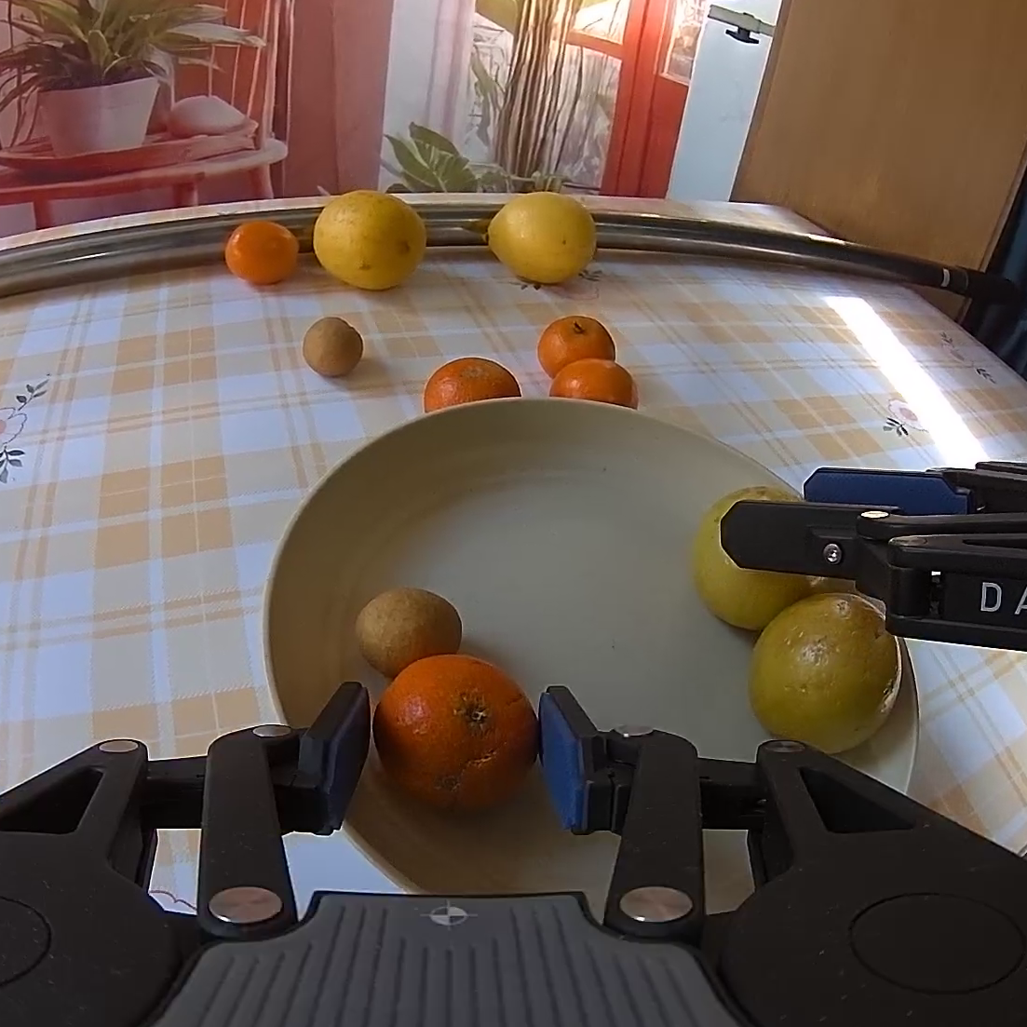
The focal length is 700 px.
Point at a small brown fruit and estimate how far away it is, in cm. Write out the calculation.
Position in the image: (408, 630)
Endpoints: (358, 647), (454, 608)
Apparent size = sqrt((454 - 358)**2 + (647 - 608)**2) = 104 px
Real size ~ 2.7 cm
Distance from the camera = focal length * real size / apparent size = 700 * 2.7 / 104 = 18.2 cm
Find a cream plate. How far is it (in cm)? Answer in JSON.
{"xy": [556, 520], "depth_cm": 24.1}
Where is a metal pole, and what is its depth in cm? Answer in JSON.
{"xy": [90, 263], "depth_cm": 34.1}
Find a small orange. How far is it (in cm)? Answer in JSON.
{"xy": [262, 250], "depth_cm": 34.1}
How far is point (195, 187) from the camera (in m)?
0.698
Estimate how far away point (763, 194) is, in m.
0.675
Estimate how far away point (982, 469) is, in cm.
17.6
